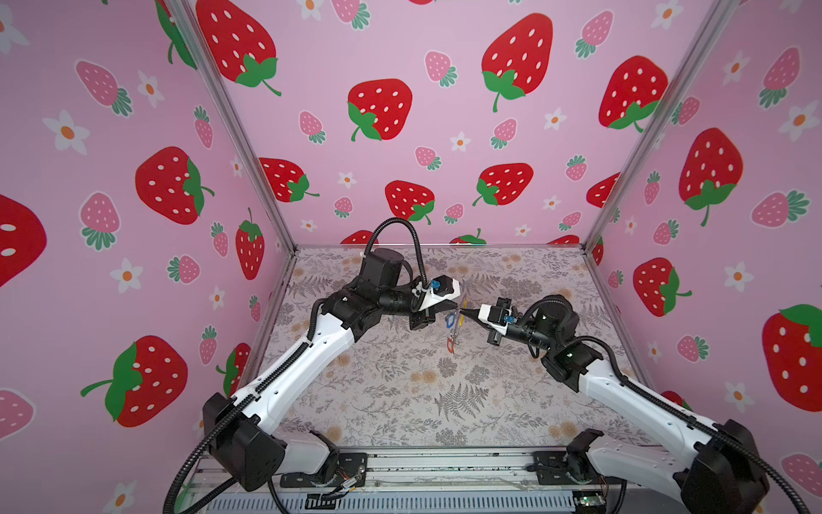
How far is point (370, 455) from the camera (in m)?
0.789
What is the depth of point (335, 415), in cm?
84.4
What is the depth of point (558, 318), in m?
0.559
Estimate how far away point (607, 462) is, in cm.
60.5
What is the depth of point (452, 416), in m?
0.838
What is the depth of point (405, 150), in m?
0.967
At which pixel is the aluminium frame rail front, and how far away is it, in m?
(519, 480), 0.751 m
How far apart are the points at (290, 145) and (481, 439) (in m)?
1.008
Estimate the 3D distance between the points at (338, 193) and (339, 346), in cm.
73.0
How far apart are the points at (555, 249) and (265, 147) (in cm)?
108.9
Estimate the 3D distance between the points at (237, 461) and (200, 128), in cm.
78.0
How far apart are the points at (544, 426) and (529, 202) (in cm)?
73.2
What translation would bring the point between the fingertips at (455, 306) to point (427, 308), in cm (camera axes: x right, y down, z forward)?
-6.1, -0.3, -7.5
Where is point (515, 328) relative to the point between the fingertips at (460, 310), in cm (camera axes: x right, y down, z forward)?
10.4, 3.1, -6.1
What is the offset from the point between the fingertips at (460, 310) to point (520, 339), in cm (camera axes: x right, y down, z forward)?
11.7, 5.4, -5.6
